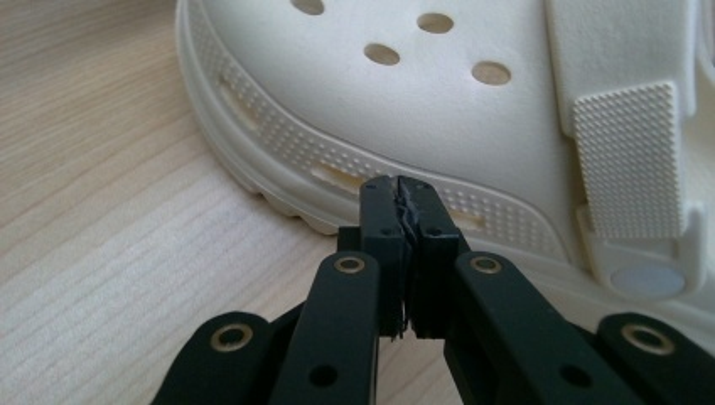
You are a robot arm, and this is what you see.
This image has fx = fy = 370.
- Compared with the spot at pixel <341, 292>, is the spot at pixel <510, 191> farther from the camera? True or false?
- True
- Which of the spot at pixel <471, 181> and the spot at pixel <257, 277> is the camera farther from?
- The spot at pixel <257, 277>
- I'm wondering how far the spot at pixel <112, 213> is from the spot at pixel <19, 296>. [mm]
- 35mm
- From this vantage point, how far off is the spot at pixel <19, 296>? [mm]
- 113mm
